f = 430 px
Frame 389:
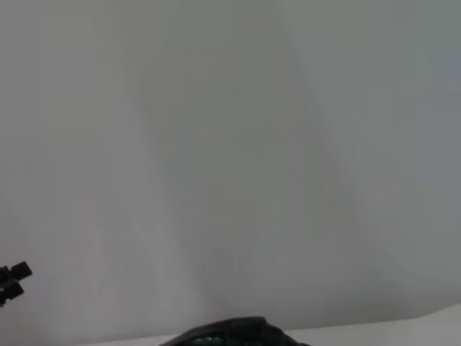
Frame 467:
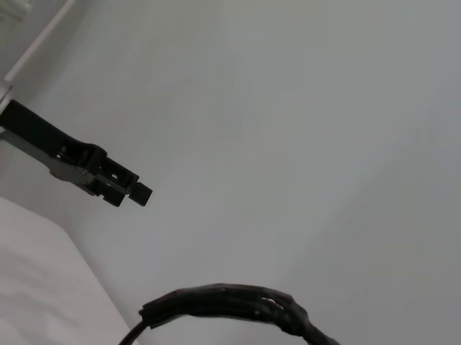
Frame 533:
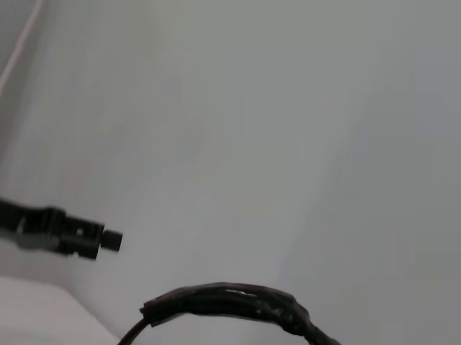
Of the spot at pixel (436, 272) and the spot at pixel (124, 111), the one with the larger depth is the spot at pixel (124, 111).
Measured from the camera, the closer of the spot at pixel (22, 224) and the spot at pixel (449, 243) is the spot at pixel (22, 224).
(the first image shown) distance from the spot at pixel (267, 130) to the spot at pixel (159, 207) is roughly 0.208 meters
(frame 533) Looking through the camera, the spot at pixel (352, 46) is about 0.527 meters away.
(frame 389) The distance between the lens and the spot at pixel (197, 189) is 0.606 meters.
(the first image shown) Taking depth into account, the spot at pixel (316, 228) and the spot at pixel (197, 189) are 0.172 meters apart.
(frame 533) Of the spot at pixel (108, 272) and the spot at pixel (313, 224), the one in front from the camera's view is the spot at pixel (313, 224).
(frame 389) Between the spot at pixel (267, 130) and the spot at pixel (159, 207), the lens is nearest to the spot at pixel (267, 130).
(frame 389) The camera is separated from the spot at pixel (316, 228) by 0.548 meters.
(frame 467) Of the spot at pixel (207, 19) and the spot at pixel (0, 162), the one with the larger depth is the spot at pixel (0, 162).
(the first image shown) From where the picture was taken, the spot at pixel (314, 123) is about 0.505 meters away.
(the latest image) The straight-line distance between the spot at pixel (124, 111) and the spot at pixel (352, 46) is 0.408 meters.
